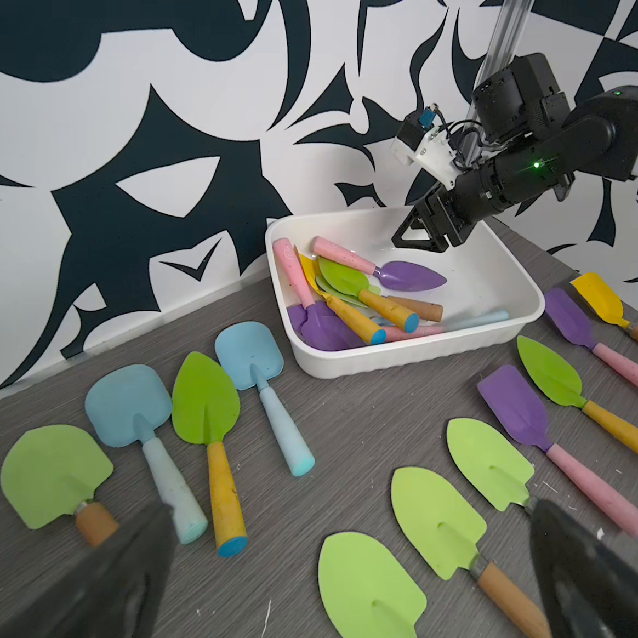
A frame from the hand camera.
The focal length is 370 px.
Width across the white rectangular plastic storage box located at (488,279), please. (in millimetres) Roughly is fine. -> about 350 millimetres
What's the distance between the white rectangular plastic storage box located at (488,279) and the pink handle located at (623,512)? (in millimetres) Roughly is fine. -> about 323 millimetres
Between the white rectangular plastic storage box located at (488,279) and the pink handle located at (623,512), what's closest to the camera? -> the pink handle
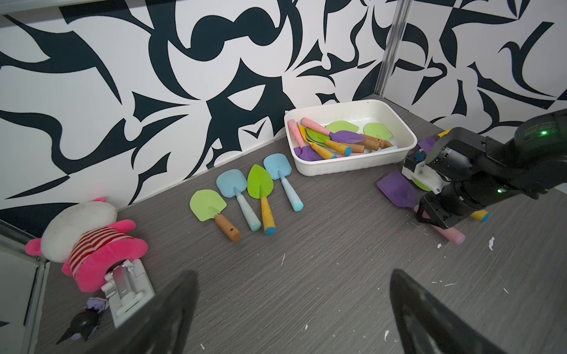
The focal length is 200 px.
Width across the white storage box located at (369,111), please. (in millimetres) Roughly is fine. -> about 354 millimetres
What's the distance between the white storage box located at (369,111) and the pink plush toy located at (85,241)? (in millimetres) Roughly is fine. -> about 805 millimetres
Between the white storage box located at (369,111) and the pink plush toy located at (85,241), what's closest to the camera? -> the pink plush toy
